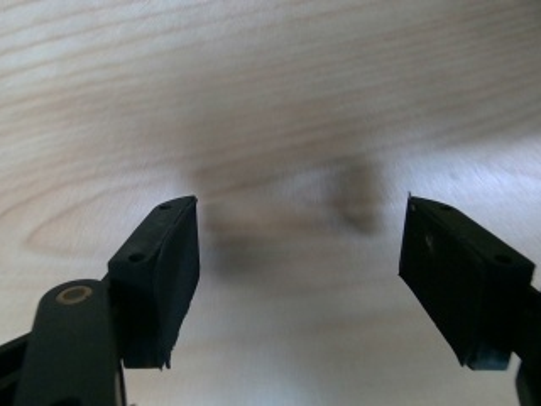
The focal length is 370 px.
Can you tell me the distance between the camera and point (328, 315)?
13.1 centimetres

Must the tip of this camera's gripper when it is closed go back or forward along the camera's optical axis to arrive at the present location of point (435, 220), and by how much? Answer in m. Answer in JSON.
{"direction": "back", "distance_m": 0.030}

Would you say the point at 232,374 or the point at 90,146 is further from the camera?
the point at 232,374

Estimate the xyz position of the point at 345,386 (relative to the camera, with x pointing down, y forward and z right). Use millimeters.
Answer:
(71, 142, 29)

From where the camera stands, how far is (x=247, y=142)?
11.2 cm

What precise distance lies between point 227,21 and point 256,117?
0.090ft

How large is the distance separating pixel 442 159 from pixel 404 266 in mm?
40

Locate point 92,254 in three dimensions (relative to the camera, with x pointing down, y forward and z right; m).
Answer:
(0.017, 0.122, -0.060)

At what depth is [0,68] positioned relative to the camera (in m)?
0.103

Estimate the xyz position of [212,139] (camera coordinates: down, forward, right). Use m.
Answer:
(-0.019, 0.111, -0.018)

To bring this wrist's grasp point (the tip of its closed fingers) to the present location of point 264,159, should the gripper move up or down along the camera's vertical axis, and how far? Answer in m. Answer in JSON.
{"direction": "up", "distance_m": 0.021}

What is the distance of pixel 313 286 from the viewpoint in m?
0.128

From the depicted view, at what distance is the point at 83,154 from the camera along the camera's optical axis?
0.112 m

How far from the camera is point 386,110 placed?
0.111 metres

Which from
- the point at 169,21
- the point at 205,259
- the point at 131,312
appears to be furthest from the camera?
the point at 205,259

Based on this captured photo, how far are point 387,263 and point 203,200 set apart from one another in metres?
0.066

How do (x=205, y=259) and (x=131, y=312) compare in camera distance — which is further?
(x=205, y=259)

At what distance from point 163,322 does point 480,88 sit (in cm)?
10.9

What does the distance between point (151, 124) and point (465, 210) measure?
0.104 metres

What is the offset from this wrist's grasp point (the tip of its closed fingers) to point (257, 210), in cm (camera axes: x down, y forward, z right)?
(-0.5, 0.5, -1.2)

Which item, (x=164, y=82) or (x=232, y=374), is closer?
(x=164, y=82)

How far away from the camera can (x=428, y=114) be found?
111 millimetres

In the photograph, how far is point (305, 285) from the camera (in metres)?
0.127

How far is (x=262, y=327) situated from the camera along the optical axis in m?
0.132

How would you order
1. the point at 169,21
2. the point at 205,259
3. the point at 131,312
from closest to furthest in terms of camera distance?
the point at 131,312 < the point at 169,21 < the point at 205,259

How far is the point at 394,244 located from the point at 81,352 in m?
0.099

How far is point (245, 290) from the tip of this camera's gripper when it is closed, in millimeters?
31
